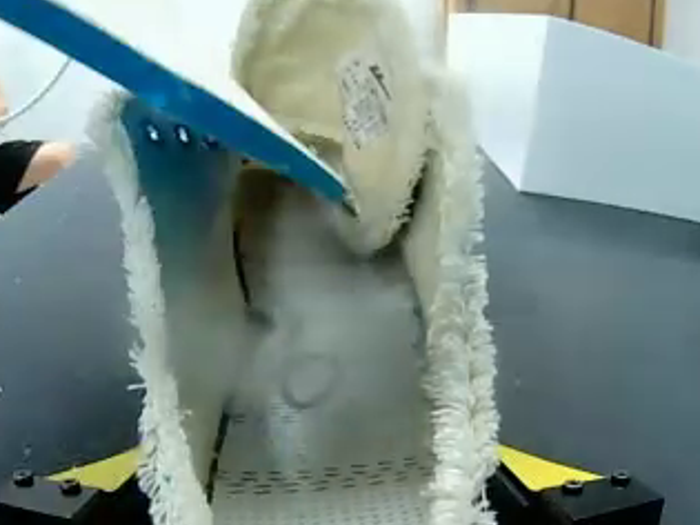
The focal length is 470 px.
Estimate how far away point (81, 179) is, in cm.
33.0
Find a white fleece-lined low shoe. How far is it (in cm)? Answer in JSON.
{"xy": [314, 426], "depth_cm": 12.9}
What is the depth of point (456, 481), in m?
0.075
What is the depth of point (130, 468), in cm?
8.9
